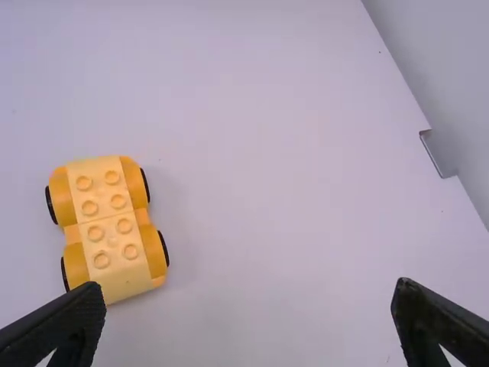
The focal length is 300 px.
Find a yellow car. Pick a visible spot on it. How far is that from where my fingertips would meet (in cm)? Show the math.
Where the fingertips would meet: at (247, 297), depth ~ 9.5 cm
Yellow car: at (97, 196), depth ~ 17.9 cm
Ahead = object depth - fingertip depth = 17.9 - 9.5 = 8.4 cm
Right of the fingertips ~ -8.9 cm
Down from the fingertips ~ -2.9 cm
Total distance = sqrt(ahead**2 + right**2 + down**2) = sqrt(8.4**2 + (-8.9)**2 + (-2.9)**2) = 12.6 cm
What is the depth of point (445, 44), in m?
0.37
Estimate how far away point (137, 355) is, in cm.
19.0
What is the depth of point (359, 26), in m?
0.41
